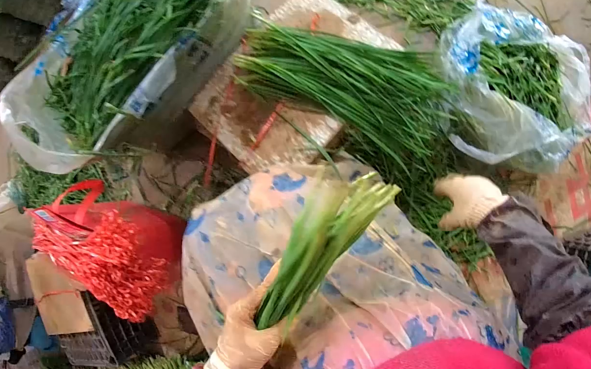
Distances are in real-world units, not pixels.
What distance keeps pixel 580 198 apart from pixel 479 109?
688mm

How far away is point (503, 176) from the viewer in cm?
79.0

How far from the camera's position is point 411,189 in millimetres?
790

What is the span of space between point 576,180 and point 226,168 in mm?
1289

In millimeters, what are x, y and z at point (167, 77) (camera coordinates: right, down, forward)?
(-222, -181, 453)

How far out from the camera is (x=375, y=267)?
0.378 m

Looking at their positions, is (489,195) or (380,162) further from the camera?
(380,162)

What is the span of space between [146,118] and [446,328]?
628mm

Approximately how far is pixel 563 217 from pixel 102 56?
1.442 meters

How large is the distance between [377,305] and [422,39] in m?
0.881

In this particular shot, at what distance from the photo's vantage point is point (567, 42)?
0.537 metres

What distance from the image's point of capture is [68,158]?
1.505 feet

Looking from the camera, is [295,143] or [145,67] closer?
[145,67]

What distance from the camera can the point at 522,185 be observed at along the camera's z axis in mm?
781

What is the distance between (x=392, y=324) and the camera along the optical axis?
289mm

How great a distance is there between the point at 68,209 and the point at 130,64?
417mm

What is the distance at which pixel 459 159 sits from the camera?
79.4 centimetres

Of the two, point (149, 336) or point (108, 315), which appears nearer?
point (108, 315)

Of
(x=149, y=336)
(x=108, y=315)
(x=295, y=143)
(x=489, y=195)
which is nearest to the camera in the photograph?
(x=489, y=195)

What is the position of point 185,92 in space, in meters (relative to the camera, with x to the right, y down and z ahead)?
(-0.240, -0.196, 0.588)

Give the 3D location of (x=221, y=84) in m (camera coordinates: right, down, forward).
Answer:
(-0.177, -0.232, 0.653)

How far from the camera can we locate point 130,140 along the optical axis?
21.79 inches

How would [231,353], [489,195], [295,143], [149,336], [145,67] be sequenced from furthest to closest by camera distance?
1. [149,336]
2. [295,143]
3. [145,67]
4. [489,195]
5. [231,353]
